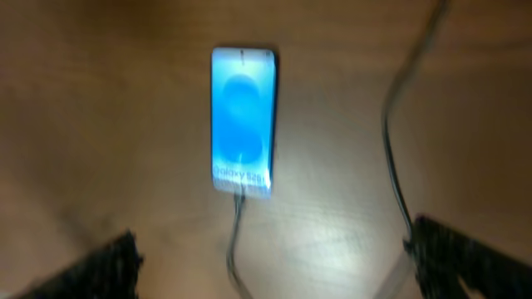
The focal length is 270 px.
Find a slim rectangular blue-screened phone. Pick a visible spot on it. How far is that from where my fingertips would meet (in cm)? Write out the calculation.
Where the fingertips would meet: pixel (262, 247), depth ≈ 9.5 cm
Slim rectangular blue-screened phone: pixel (244, 67), depth ≈ 27.5 cm
Ahead = object depth - fingertip depth = 27.5 - 9.5 = 18.0 cm
Right of the fingertips ≈ -1.9 cm
Down from the fingertips ≈ -11.7 cm
Distance = sqrt(ahead^2 + right^2 + down^2) = sqrt(18.0^2 + (-1.9)^2 + (-11.7)^2) = 21.6 cm
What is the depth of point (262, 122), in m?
0.286
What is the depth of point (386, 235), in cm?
28.7
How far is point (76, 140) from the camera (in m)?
0.391
